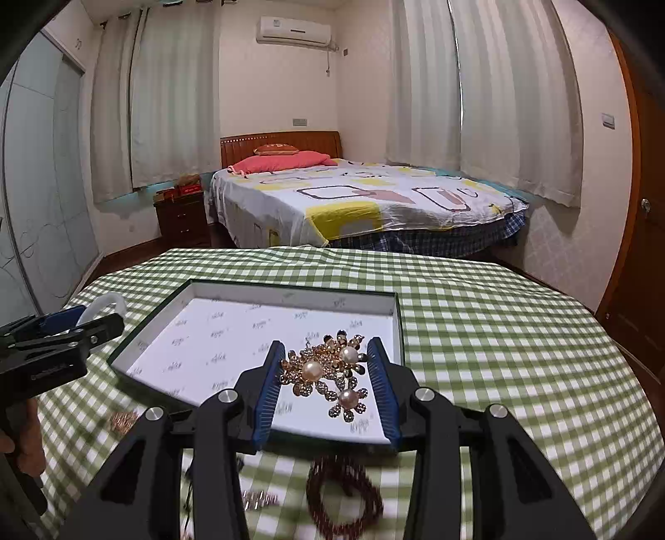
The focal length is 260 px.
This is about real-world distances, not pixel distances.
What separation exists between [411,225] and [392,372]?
730 millimetres

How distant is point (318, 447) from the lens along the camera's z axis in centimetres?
17.4

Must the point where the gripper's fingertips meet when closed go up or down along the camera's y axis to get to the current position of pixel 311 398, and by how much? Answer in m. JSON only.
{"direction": "down", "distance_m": 0.073}

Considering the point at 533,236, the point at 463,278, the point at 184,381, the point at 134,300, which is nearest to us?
the point at 184,381

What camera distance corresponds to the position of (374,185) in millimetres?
965

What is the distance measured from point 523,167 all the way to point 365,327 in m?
1.481

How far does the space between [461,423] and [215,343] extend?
0.296 metres

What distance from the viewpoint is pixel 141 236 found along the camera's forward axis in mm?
2033

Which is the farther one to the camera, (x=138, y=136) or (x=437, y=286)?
(x=138, y=136)

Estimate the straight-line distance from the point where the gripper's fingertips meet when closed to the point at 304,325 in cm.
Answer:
19.9

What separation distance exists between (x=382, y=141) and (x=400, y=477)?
2.497 m

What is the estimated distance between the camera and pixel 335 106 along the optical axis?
2456mm

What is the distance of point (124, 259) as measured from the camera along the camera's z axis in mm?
1873

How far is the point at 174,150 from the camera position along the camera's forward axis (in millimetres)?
1805

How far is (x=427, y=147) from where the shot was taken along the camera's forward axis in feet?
5.230

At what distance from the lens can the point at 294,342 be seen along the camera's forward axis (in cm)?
29.8

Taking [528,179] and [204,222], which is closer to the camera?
[528,179]

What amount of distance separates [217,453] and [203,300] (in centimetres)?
37.5

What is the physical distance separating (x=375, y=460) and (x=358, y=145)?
277.1cm

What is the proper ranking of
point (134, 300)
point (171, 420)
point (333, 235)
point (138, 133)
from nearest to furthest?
1. point (171, 420)
2. point (134, 300)
3. point (333, 235)
4. point (138, 133)

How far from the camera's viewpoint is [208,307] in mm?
366

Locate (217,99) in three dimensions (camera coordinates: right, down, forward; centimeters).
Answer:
(-99.1, -171.6, 174.3)

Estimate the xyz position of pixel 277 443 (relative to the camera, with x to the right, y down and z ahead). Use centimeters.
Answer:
(-4.0, 13.6, 18.6)

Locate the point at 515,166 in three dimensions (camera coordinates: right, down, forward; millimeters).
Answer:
(1114, -689, 1043)

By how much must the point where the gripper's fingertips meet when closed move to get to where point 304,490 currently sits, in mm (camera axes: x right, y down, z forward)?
(-16, 121, 19)

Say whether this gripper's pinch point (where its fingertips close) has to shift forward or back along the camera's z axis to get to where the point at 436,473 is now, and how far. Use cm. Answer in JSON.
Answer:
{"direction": "back", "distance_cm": 8.6}

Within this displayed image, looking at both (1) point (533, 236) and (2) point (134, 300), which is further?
(1) point (533, 236)
